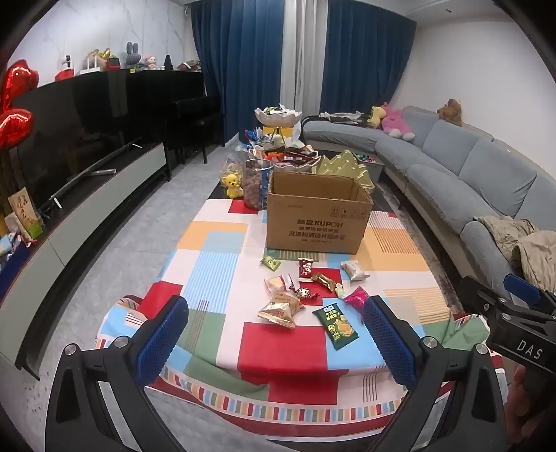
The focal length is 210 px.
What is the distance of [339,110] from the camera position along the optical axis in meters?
2.427

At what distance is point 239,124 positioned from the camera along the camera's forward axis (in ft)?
8.345

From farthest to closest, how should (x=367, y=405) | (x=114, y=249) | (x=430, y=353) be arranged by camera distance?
1. (x=114, y=249)
2. (x=367, y=405)
3. (x=430, y=353)

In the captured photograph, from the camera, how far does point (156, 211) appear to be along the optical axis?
54.86 inches

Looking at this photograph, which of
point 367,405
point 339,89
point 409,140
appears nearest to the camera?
point 367,405

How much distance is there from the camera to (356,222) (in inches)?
18.05

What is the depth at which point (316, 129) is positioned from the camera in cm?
192.6

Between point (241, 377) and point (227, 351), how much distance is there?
0.182ft

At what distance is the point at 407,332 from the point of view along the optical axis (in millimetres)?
71

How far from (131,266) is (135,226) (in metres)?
0.405

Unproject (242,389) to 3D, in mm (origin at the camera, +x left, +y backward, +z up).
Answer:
(57, -299, -267)

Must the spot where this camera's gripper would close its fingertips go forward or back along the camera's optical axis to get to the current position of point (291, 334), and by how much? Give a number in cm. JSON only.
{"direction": "forward", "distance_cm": 22.5}

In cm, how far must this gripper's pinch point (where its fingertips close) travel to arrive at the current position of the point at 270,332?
26.7

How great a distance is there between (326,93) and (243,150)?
2282mm

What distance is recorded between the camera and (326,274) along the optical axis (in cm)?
47.1

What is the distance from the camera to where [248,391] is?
0.304m

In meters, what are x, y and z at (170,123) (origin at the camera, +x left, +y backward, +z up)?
(0.915, -1.506, 0.981)

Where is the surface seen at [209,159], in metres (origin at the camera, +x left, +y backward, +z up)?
(0.752, -2.254, 0.878)

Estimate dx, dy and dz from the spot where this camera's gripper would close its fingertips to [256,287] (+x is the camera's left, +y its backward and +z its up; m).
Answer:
(0.039, -0.310, -0.072)

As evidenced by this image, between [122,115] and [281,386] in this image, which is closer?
[281,386]

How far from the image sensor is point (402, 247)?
0.556m

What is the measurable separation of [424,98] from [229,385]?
333.4 cm

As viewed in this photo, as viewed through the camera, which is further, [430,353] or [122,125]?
[122,125]

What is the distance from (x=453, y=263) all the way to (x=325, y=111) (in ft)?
7.887

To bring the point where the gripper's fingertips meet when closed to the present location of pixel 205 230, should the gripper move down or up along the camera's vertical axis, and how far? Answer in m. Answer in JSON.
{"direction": "up", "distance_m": 0.052}

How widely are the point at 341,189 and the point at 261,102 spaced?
243.9 cm

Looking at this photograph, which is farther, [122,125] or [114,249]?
[122,125]
